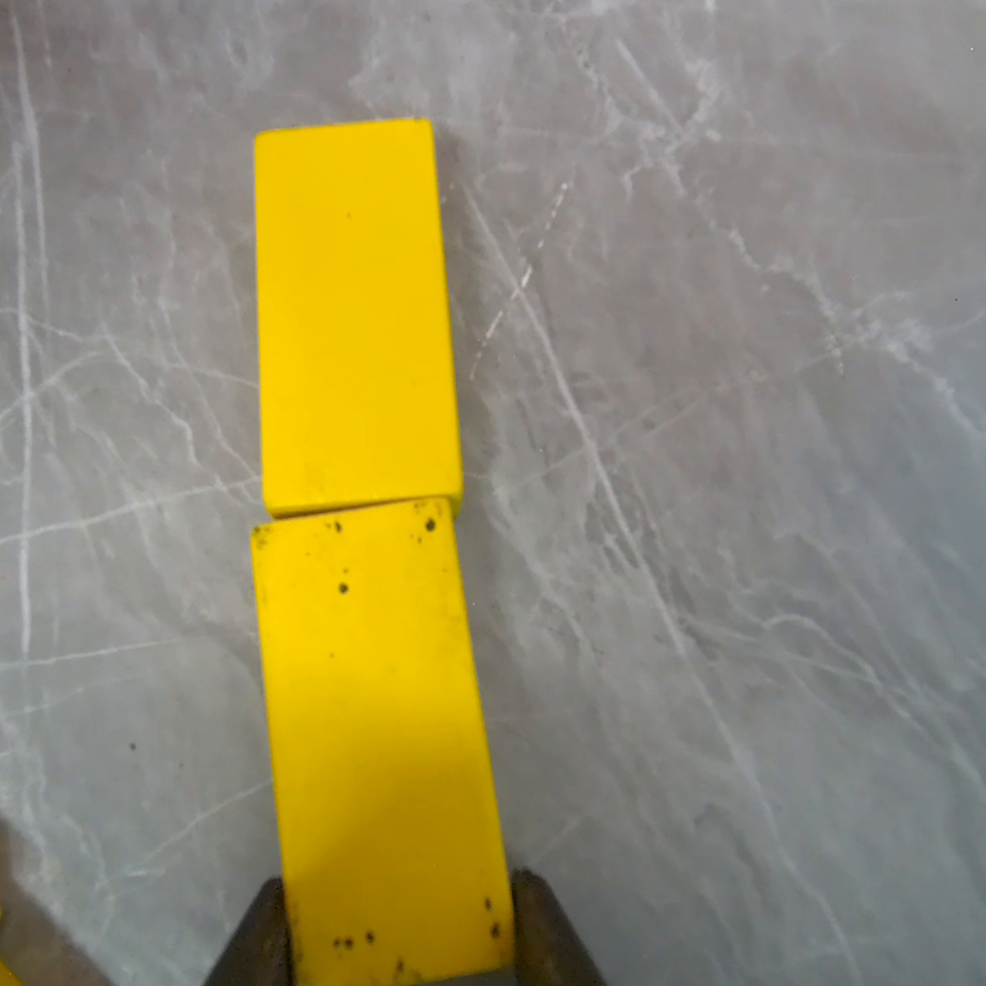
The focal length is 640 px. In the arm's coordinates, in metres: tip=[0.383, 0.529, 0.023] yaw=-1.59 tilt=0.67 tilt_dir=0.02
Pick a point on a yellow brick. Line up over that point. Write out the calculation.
Yellow brick: at (376, 745)
Going straight down, the gripper lands at: (410, 915)
Gap right in the image ≈ -0.004 m
Gap up in the image ≈ 0.023 m
Image right, in the arm's axes = (cos(yaw), sin(yaw)) = (cos(-1.59), sin(-1.59)) = (-0.019, -1.000)
Image up, in the arm's axes = (-sin(yaw), cos(yaw)) = (1.000, -0.019)
Move = gap right × image right + gap up × image up = -0.004 × (-0.019, -1.000) + 0.023 × (1.000, -0.019) = (0.023, 0.004) m
Target = tip + move = (0.383, 0.529) + (0.023, 0.004) = (0.406, 0.533) m
Length of the move = √(0.023² + 0.004²) = 0.023 m
Lined up before moving (within 0.02 m)? 0.023 ≥ 0.02, so no
